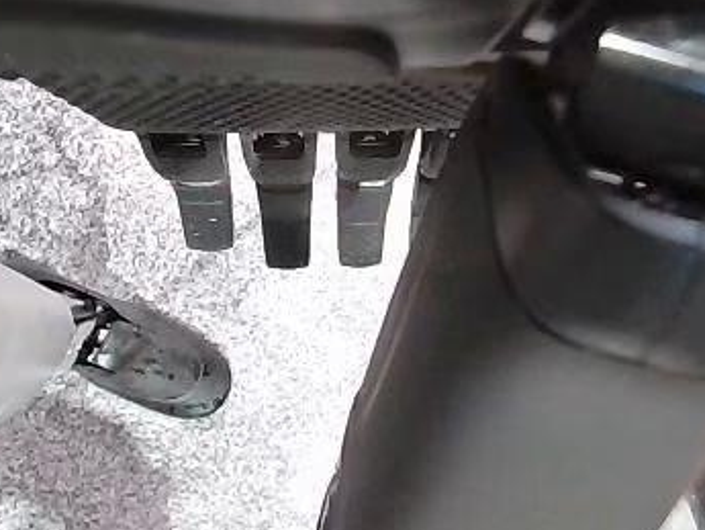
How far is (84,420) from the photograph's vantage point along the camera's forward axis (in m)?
0.475

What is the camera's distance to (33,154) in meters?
0.482

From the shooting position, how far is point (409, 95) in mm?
84

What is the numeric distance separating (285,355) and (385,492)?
0.469 meters

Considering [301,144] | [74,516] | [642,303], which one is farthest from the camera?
[74,516]

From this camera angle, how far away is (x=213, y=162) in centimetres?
13.6

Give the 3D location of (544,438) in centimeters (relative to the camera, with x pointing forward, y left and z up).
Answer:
(6.1, -1.9, -1.7)

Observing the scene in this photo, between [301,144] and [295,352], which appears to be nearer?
[301,144]

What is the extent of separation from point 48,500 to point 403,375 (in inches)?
19.33

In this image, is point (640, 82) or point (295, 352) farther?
point (295, 352)

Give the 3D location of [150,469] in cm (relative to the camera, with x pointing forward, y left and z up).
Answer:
(48.7, 16.3, -16.5)

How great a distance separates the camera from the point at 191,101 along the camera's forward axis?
8.8cm

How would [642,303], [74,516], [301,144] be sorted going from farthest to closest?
[74,516] > [301,144] > [642,303]

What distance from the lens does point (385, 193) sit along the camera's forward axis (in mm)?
163

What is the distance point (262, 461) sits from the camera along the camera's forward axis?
51.7 cm

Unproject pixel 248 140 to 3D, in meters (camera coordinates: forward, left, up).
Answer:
(0.141, 0.023, 0.028)

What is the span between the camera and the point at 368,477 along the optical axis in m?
0.074

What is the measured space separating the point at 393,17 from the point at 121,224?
0.483 metres

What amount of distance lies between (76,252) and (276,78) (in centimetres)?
46.7

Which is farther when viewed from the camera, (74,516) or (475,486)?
(74,516)

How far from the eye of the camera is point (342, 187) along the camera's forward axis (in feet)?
0.538

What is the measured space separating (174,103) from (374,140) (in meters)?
0.054

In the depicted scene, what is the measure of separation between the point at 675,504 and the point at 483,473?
0.020 metres
